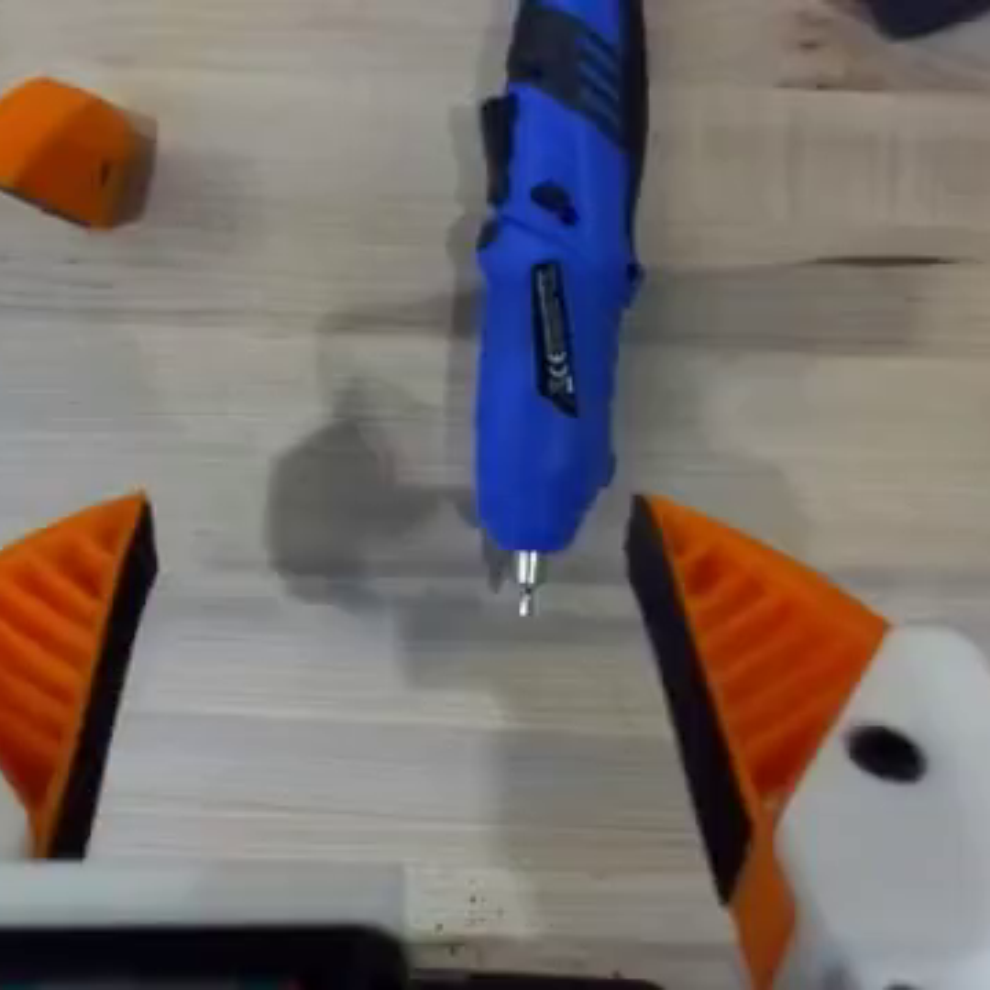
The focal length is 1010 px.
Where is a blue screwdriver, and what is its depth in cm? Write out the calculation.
Location: (562, 127)
Edge pixels: (484, 305), (624, 308)
Size in the image = √((624 - 484)² + (308 - 305)²) = 140 px
Real size ≈ 4.6 cm
Depth = focal length × real size / size in the image = 1010 × 4.6 / 140 = 33.2 cm
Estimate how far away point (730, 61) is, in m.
0.353
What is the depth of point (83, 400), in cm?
37.2
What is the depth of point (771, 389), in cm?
36.6
